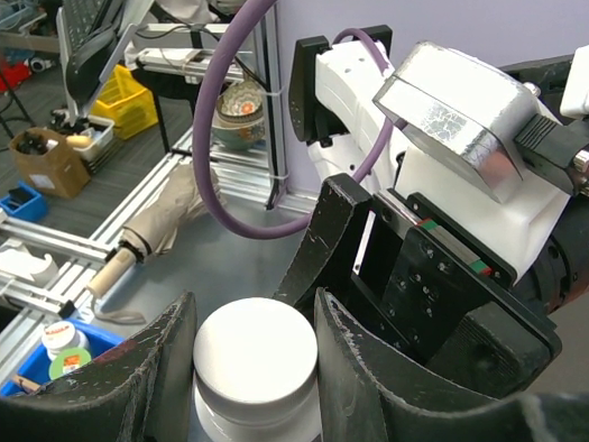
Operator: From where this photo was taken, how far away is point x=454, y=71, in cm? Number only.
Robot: 12.5
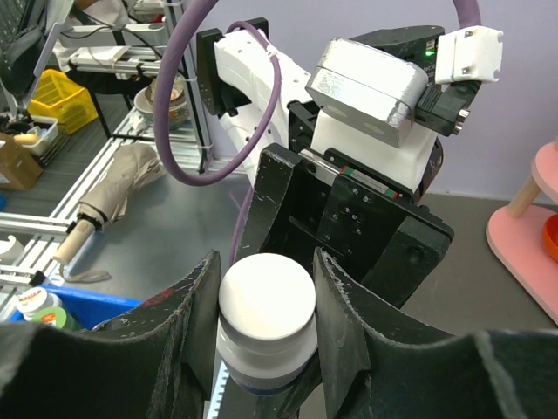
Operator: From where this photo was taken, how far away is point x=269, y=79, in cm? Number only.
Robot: 34.8
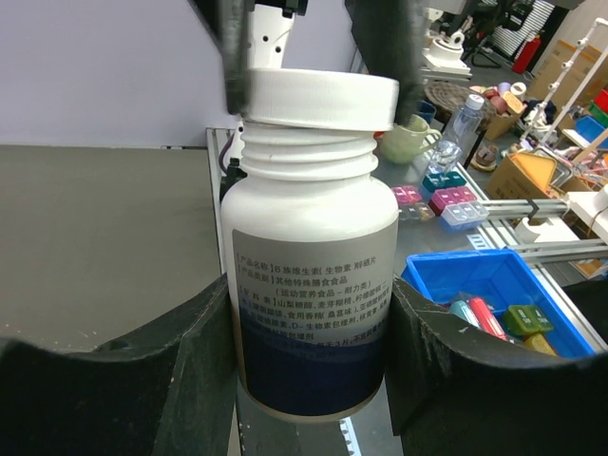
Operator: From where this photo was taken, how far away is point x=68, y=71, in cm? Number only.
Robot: 63.6
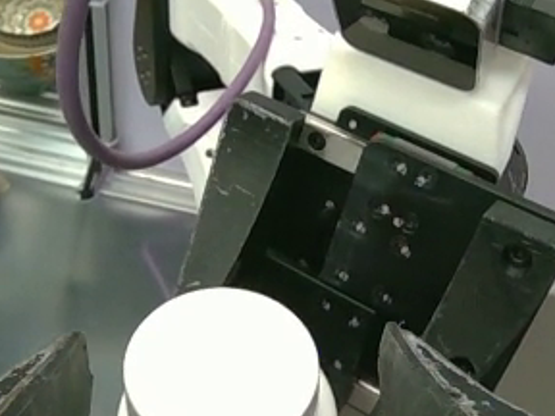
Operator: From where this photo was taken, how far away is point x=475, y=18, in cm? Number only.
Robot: 17.5
